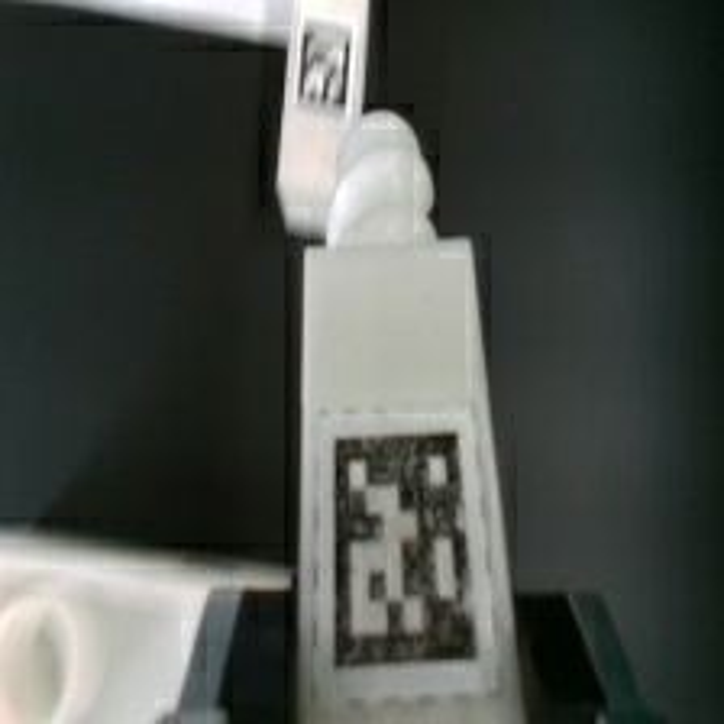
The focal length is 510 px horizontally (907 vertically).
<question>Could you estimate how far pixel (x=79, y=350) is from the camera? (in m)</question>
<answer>0.222</answer>
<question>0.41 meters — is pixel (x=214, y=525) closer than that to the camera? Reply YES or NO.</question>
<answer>YES</answer>
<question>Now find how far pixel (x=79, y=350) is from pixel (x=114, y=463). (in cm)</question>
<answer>3.3</answer>
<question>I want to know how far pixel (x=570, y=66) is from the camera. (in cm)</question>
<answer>24.1</answer>
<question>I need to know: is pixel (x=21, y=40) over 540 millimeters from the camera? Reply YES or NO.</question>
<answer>NO</answer>
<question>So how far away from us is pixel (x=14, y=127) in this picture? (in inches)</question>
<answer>9.1</answer>
